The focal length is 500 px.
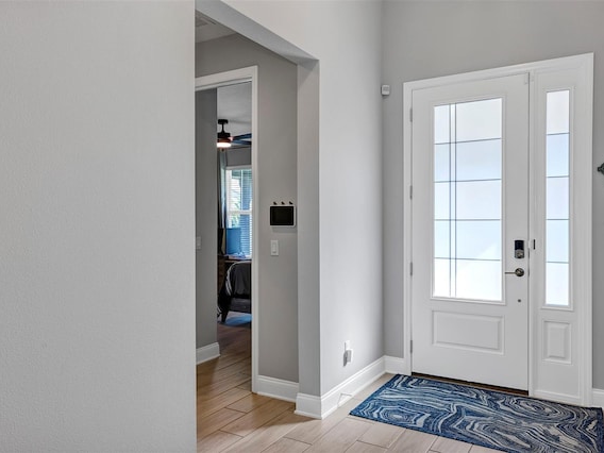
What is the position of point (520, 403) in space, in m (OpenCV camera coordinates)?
(1.51, 1.23, 3.43)

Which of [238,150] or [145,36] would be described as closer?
[145,36]

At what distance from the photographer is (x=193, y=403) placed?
2.22 meters

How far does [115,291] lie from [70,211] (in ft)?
1.14

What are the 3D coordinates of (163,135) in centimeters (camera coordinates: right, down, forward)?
(-57, -38, 205)

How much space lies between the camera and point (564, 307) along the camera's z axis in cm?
350

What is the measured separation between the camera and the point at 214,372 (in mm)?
4245

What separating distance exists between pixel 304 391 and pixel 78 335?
6.28 ft

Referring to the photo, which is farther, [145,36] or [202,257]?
[202,257]

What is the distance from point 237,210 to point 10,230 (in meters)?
7.92

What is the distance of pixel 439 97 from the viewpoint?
396 cm

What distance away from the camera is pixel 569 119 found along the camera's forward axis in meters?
3.47

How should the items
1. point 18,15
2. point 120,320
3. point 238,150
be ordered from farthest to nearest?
point 238,150 > point 120,320 > point 18,15

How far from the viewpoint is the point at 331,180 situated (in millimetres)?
3382

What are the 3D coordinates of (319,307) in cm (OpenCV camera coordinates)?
(12, 53, 325)

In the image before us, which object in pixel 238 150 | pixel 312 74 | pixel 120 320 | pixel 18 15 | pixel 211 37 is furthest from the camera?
pixel 238 150

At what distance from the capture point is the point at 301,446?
2.84 meters

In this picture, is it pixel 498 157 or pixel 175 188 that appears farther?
pixel 498 157

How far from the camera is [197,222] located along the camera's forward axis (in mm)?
4571

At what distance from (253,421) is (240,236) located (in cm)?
633

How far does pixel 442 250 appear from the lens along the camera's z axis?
3.96 meters

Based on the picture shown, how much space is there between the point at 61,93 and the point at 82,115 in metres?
0.10

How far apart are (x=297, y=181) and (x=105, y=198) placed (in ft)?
5.89
